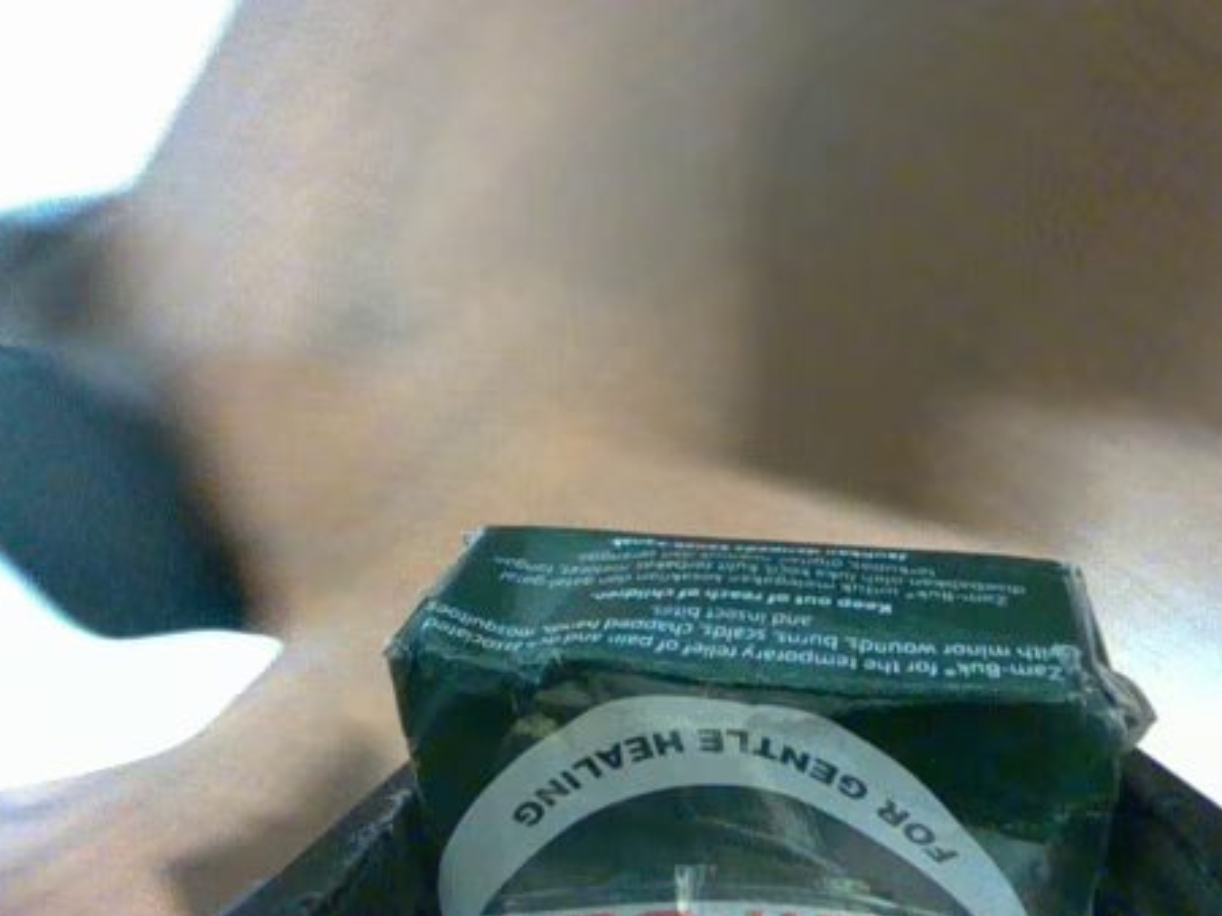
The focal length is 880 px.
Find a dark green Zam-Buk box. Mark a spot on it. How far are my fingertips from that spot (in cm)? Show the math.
Where the fingertips would meet: pixel (730, 806), depth ≈ 9.5 cm
Dark green Zam-Buk box: pixel (768, 743), depth ≈ 7.0 cm
Ahead = object depth − fingertip depth = 7.0 − 9.5 = -2.5 cm
Right of the fingertips ≈ 0.3 cm
Down from the fingertips ≈ -1.4 cm
Straight-line distance = √(ahead² + right² + down²) = √((-2.5)² + 0.3² + (-1.4)²) = 2.9 cm
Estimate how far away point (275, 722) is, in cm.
27.0
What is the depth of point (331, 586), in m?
0.249
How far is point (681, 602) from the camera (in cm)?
8.0
